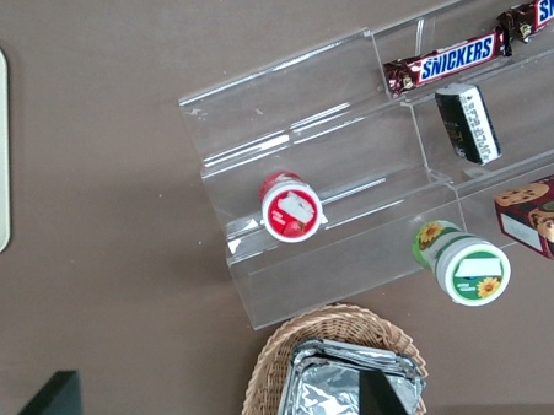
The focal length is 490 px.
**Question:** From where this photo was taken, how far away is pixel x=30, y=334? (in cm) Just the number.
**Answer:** 61.9

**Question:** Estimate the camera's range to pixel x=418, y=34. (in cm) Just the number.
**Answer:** 55.8

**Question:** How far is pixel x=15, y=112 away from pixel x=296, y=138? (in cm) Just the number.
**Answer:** 32.5

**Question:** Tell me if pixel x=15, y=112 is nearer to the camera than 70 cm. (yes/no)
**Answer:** Yes.

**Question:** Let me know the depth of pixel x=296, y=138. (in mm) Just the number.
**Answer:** 570

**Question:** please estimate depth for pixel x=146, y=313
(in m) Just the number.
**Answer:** 0.619

